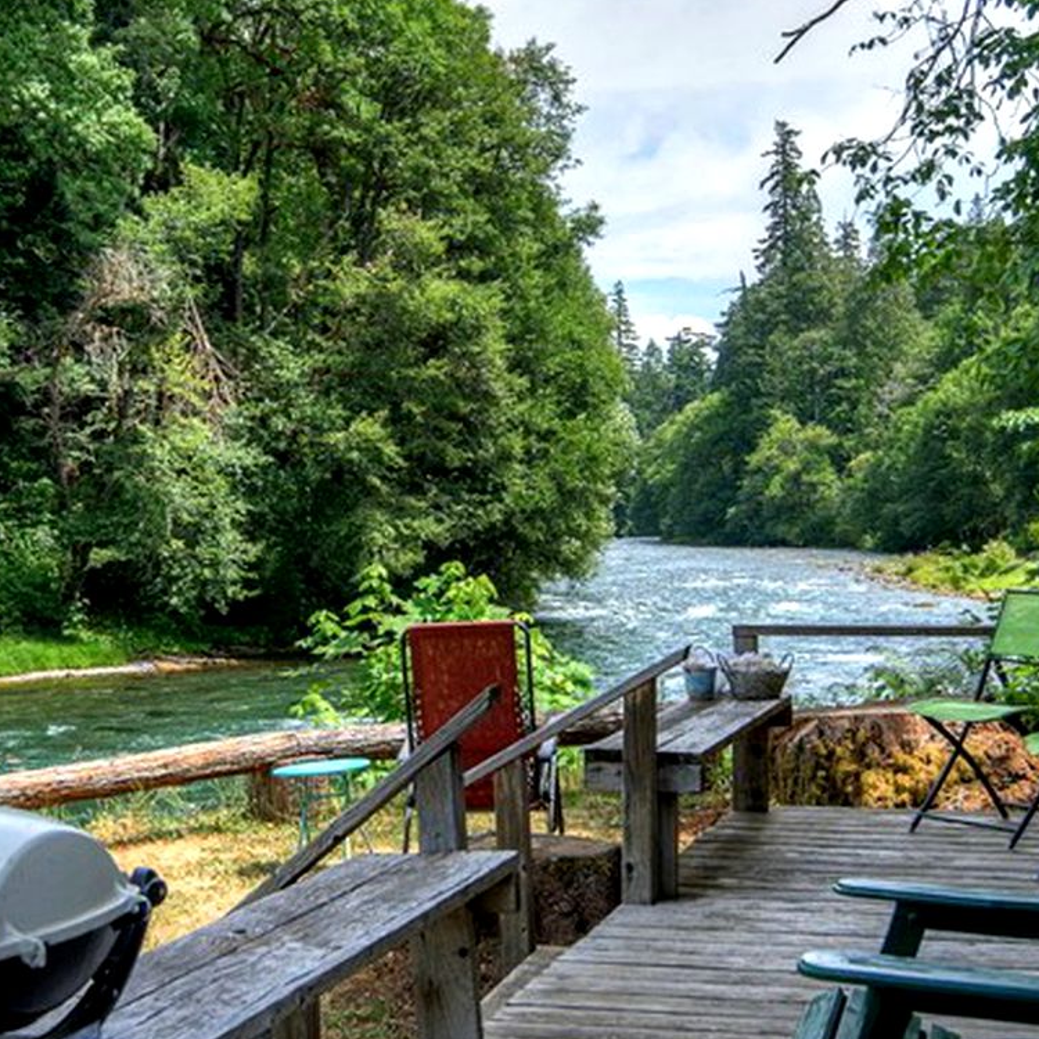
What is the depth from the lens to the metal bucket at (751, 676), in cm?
559.4
